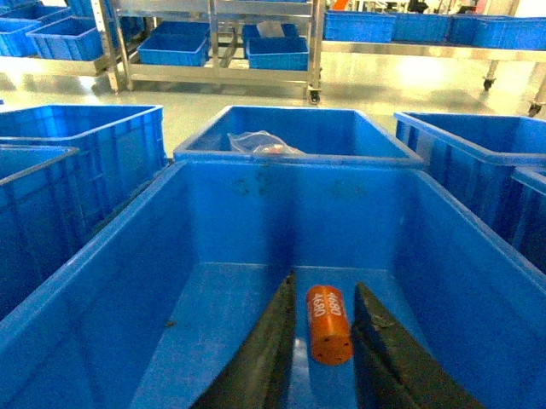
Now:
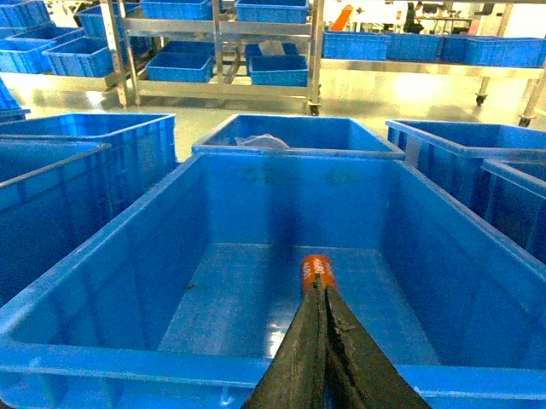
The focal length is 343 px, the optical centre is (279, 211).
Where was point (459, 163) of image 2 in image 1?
[483, 170]
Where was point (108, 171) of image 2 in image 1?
[78, 180]
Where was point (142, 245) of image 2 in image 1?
[92, 306]
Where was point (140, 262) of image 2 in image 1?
[90, 329]
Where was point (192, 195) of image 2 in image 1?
[171, 215]
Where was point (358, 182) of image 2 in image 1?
[368, 195]
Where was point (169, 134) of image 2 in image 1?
[156, 128]
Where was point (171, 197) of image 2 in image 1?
[138, 228]
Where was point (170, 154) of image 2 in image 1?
[157, 150]
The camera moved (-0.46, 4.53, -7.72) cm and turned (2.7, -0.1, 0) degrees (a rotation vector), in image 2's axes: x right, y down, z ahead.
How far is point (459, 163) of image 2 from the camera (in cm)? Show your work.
Same point in image 1: (483, 170)
Lens distortion: small
With the camera's turn undone = (483, 170) rotated by (-2.7, 0.1, 0) degrees = (483, 186)
Shift in x = 483 − 459 = 24 px
Pixels from centre = 483 − 279 = 204 px
Depth = (focal length × move right − pixels from centre × move ahead) ÷ shift = (343 × (-0.46) − 204 × (-7.72)) ÷ 24 = (-157.78 − (-1574.88)) ÷ 24 = 1417.1 ÷ 24 = 59.0 cm
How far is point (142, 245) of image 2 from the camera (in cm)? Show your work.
Same point in image 1: (92, 306)
Lens distortion: small
With the camera's turn undone = (92, 306) rotated by (-2.7, 0.1, 0) degrees = (90, 324)
Shift in y = 324 − 245 = 79 px
Pixels from centre = 324 − 211 = 113 px
Depth = (focal length × move down − pixels from centre × move ahead) ÷ shift = (343 × 4.53 − 113 × (-7.72)) ÷ 79 = (1553.79 − (-872.36)) ÷ 79 = 2426.15 ÷ 79 = 30.7 cm
